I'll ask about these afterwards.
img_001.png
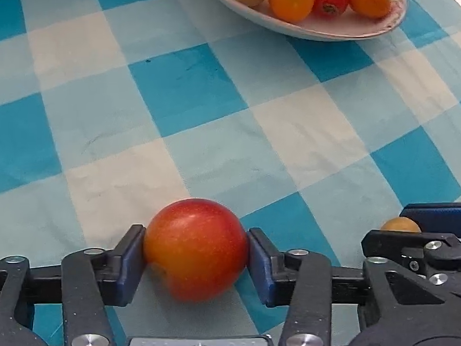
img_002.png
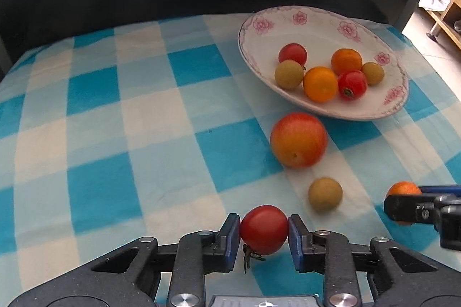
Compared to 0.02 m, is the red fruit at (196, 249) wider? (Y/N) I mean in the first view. Y.
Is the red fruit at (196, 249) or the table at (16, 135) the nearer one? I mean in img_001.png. the red fruit
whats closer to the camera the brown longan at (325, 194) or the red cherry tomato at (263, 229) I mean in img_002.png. The red cherry tomato is closer to the camera.
